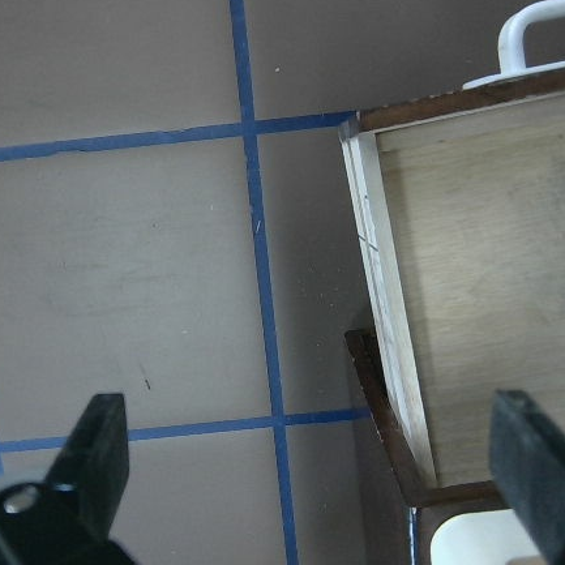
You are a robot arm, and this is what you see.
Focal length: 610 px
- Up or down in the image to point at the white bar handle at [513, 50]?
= up
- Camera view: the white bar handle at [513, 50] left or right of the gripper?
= right
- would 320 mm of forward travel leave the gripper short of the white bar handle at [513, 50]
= no
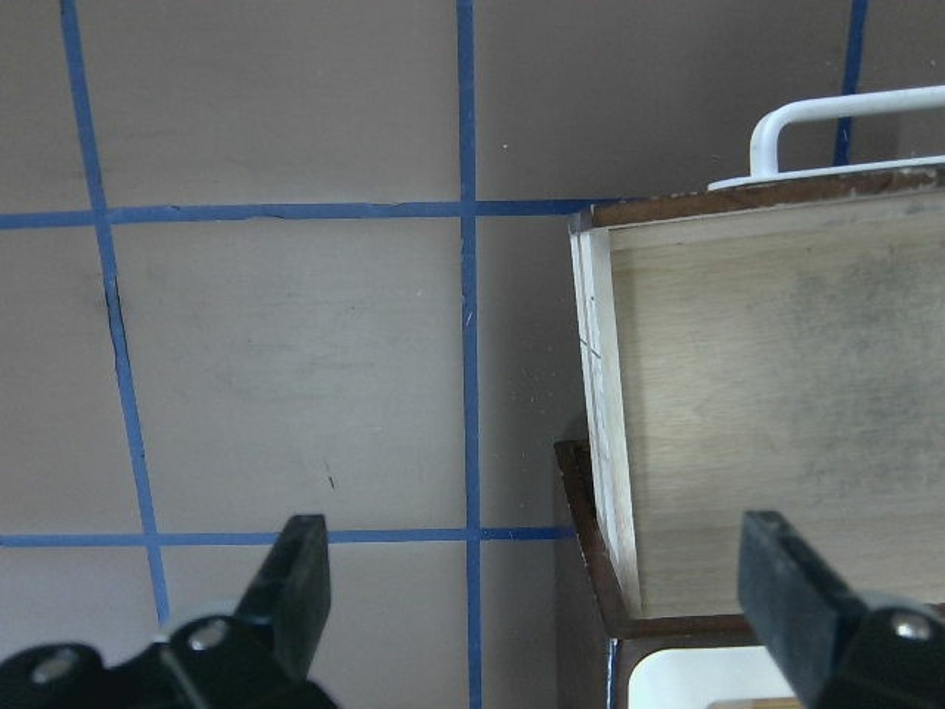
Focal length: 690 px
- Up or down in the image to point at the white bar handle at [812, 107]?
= up
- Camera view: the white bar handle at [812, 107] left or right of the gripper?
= right
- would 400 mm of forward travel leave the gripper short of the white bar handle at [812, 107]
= no
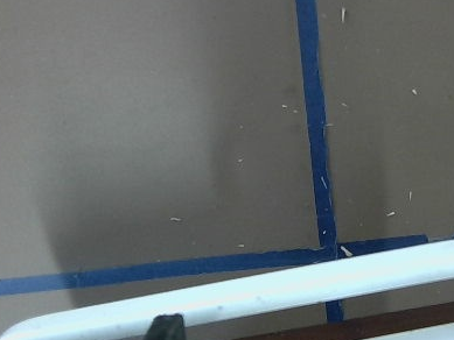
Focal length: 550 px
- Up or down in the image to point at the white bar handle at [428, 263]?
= up
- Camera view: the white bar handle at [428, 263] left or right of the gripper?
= right
